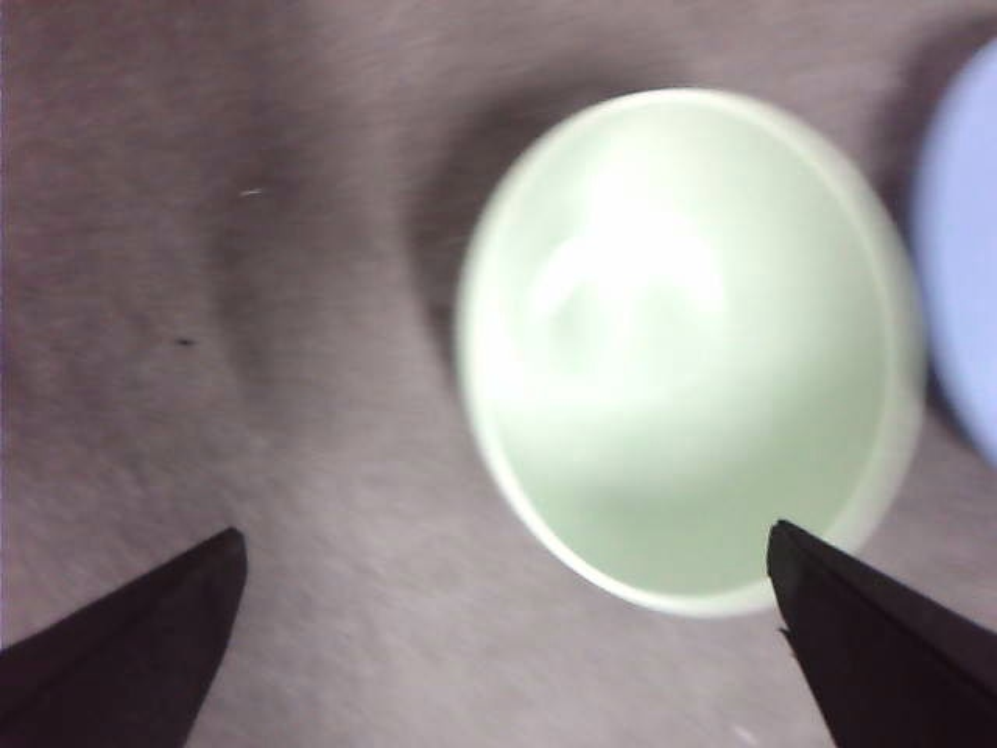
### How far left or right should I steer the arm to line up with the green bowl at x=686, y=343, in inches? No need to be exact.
2in right

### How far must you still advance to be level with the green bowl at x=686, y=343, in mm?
123mm

